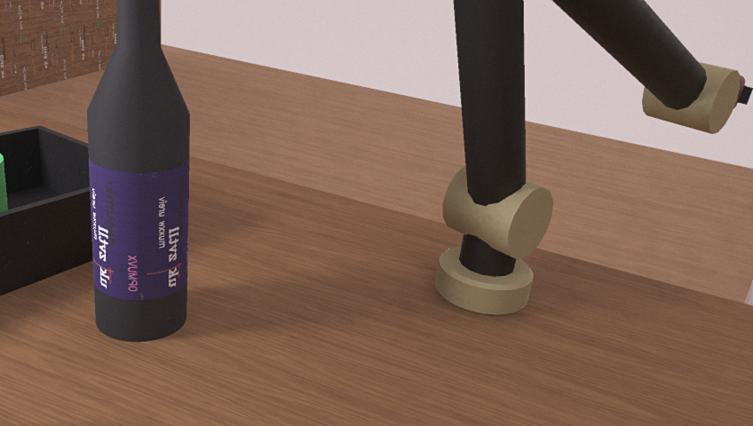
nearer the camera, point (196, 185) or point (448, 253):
point (448, 253)
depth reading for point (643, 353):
66 cm
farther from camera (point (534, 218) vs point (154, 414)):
point (534, 218)
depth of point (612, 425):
56 cm
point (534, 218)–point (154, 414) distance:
38 cm
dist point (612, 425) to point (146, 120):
43 cm
